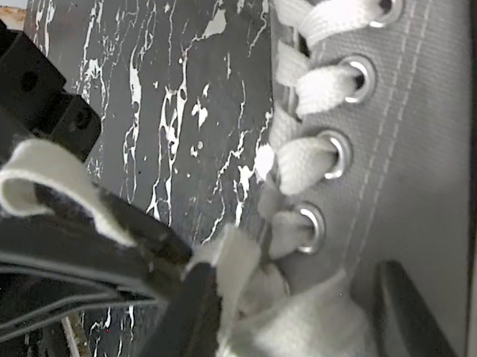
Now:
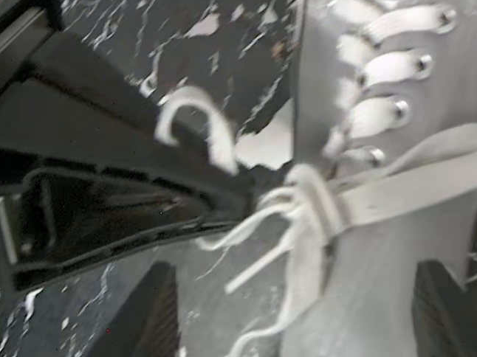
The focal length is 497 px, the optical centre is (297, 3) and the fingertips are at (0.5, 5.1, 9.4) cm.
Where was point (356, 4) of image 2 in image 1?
out of view
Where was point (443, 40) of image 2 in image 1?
[386, 37]
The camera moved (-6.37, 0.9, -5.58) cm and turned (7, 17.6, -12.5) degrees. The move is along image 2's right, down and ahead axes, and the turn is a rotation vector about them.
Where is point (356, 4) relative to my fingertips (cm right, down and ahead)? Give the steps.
Match in image 1: out of view, so can't triangulate
Depth ~ 17.7 cm
Right of the camera = (x - centre x) * depth / focal length = (356 - 297) * 17.7 / 497 = 2.1 cm
Down from the camera = (y - centre y) * depth / focal length = (4 - 3) * 17.7 / 497 = 0.0 cm
Offset = (right, down, depth) - fingertips = (2.1, 0.0, 17.7) - (0.5, 5.1, 9.4) = (1.6, -5.1, 8.3) cm
Between the fingers? no
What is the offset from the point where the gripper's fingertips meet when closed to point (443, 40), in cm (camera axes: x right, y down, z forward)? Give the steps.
Match in image 1: (386, 37)
Lens distortion: small
Without the rotation = (386, 37) rotated by (-7, -17.6, 12.5) degrees = (217, 100)
Parallax in x = 217 - 443 = -226 px
Pixels from centre = 217 - 297 = -80 px
Depth = (focal length * move right - pixels from centre * move ahead) / parallax = (497 * (-6.37) - (-80) * (-5.58)) / (-226) = (-3165.89 - 446.4) / (-226) = -3612.29 / (-226) = 16.0 cm
Right of the camera = (x - centre x) * depth / focal length = (443 - 297) * 16.0 / 497 = 4.7 cm
Down from the camera = (y - centre y) * depth / focal length = (40 - 3) * 16.0 / 497 = 1.2 cm
Offset = (right, down, depth) - fingertips = (4.7, 1.2, 16.0) - (0.5, 5.1, 9.4) = (4.2, -3.9, 6.6) cm
Between the fingers? no
